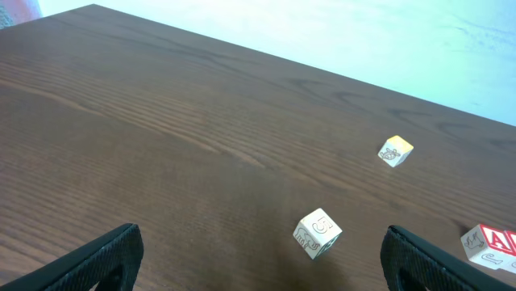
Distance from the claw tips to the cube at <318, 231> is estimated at 16 centimeters.
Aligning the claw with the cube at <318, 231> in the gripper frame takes 5 centimeters right and 10 centimeters down.
